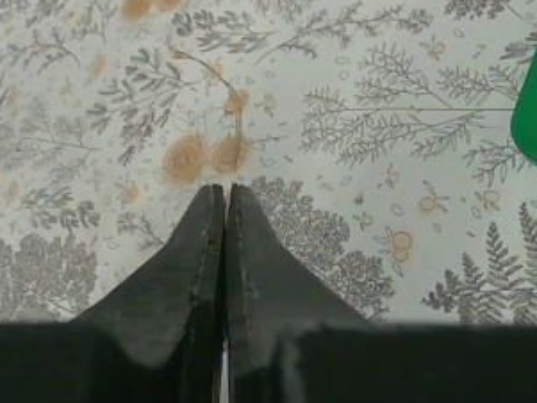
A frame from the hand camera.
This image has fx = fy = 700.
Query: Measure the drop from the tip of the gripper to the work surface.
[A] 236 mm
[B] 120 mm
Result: A
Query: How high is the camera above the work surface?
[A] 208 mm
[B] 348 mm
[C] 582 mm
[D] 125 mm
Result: B
